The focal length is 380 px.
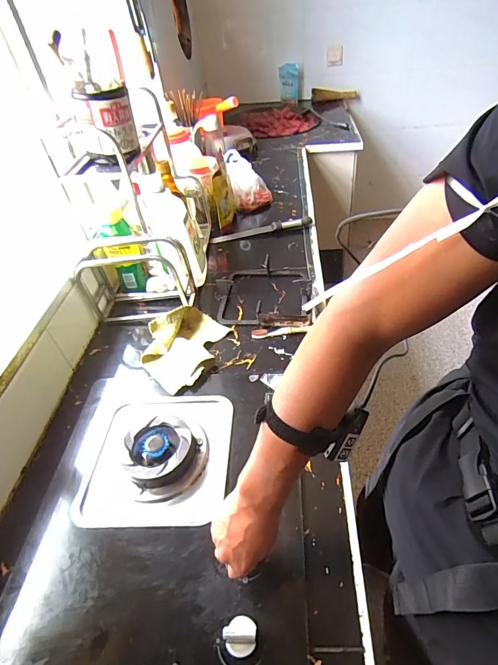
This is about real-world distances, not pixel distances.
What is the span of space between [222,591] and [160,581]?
87 mm

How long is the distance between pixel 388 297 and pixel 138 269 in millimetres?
772

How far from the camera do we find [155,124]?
100.9 cm

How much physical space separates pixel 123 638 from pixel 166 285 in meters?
0.695

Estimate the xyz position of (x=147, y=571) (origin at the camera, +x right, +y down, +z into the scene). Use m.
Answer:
(-0.136, 0.324, 0.527)

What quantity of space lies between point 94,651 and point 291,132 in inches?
77.35

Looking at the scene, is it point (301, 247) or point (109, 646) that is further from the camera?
point (301, 247)

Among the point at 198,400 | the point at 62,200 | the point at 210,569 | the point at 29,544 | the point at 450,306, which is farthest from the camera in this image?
the point at 62,200

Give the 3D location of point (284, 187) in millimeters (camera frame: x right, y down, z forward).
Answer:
(134, -528, 1387)

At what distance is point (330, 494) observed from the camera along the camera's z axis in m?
0.573

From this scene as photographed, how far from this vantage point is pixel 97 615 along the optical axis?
49.7 cm

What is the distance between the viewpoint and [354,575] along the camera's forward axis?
0.494 m

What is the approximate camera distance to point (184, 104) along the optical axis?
144.6cm

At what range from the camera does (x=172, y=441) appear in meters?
0.655

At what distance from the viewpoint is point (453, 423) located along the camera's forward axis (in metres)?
0.360

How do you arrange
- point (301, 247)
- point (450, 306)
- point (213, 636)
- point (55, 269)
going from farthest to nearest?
point (301, 247) > point (55, 269) > point (213, 636) > point (450, 306)

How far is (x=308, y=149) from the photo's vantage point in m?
1.638

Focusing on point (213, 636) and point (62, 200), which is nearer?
point (213, 636)

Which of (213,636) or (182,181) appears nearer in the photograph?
(213,636)

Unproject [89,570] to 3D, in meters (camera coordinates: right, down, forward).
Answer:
(-0.216, 0.324, 0.537)

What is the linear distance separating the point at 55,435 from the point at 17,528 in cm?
15.8

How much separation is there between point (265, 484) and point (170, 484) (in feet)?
0.850

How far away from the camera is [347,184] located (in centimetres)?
180.8
